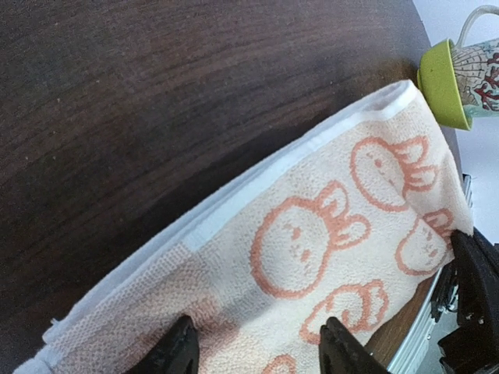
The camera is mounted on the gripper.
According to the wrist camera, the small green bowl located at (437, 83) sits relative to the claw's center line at 0.105 m up.
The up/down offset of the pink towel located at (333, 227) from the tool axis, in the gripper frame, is 0.025 m up.
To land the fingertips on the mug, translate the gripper 0.206 m to the right, 0.118 m up and 0.170 m forward.
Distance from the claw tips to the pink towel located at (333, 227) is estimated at 0.056 m.
